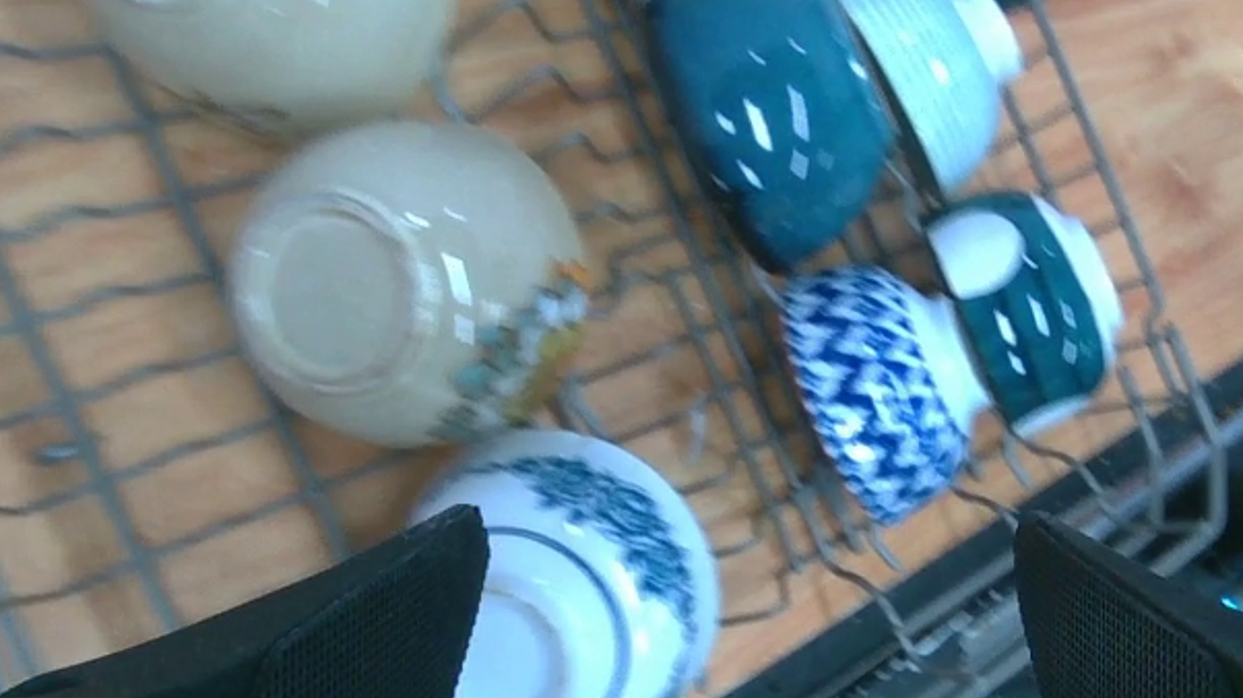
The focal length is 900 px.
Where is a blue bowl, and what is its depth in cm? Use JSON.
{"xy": [767, 79], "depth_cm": 31.3}
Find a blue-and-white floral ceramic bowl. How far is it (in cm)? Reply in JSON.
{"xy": [589, 647], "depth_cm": 26.9}
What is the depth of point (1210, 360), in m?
0.572
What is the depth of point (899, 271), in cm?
46.3
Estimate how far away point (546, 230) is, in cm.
28.6
